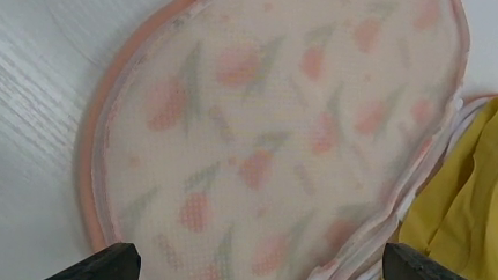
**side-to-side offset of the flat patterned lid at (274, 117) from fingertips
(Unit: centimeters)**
The sideways correction needed to align the end effector with the flat patterned lid at (274, 117) is 0.5 cm right.

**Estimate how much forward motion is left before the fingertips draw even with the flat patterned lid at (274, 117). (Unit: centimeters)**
The forward offset of the flat patterned lid at (274, 117) from the gripper's fingertips along the gripper's pointing direction is 12.7 cm.

